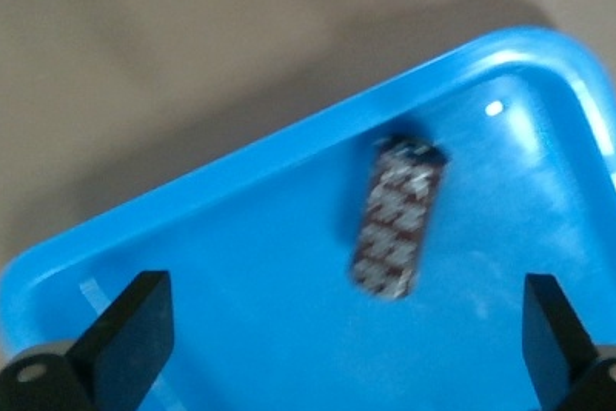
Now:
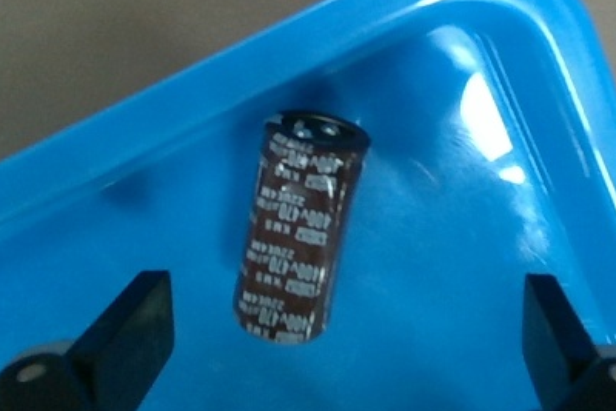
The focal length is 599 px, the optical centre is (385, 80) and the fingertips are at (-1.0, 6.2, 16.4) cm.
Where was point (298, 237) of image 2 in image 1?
[395, 224]
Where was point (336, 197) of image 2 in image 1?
[424, 197]
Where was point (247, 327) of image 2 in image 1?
[356, 287]
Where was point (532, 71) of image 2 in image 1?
[567, 112]
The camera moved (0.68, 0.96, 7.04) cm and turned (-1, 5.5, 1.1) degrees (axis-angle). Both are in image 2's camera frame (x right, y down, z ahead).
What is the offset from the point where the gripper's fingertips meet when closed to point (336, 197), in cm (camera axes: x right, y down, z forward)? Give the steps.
Match in image 1: (424, 197)
Lens distortion: small
With the camera's turn undone = (424, 197) rotated by (1, -5.5, -1.1) degrees = (369, 186)
Shift in x = 369 − 336 = 33 px
Pixels from centre = 369 − 385 = -16 px
Depth = (focal length × move right − pixels from centre × move ahead) / shift = (599 × 0.68 − (-16) × 7.04) / 33 = (407.32 − (-112.64)) / 33 = 519.96 / 33 = 15.8 cm
Right of the camera = (x − centre x) × depth / focal length = (336 − 385) × 15.8 / 599 = -1.3 cm
Down from the camera = (y − centre y) × depth / focal length = (197 − 80) × 15.8 / 599 = 3.1 cm
Offset = (right, down, depth) − fingertips = (-1.3, 3.1, 15.8) − (-1.0, 6.2, 16.4) = (-0.3, -3.1, -0.6) cm
Between the fingers? no
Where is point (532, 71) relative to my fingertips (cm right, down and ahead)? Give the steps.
Match in image 1: (567, 112)
Lens distortion: small
With the camera's turn undone = (567, 112) rotated by (1, -5.5, -1.1) degrees = (506, 98)
Shift in y = 98 − 71 = 27 px
Pixels from centre = 98 − 80 = 18 px
Depth = (focal length × move down − pixels from centre × move ahead) / shift = (599 × 0.96 − 18 × 7.04) / 27 = (575.04 − 126.72) / 27 = 448.32 / 27 = 16.6 cm
Right of the camera = (x − centre x) × depth / focal length = (532 − 385) × 16.6 / 599 = 4.1 cm
Down from the camera = (y − centre y) × depth / focal length = (71 − 80) × 16.6 / 599 = -0.2 cm
Offset = (right, down, depth) − fingertips = (4.1, -0.2, 16.6) − (-1.0, 6.2, 16.4) = (5.1, -6.4, 0.2) cm
Between the fingers? no
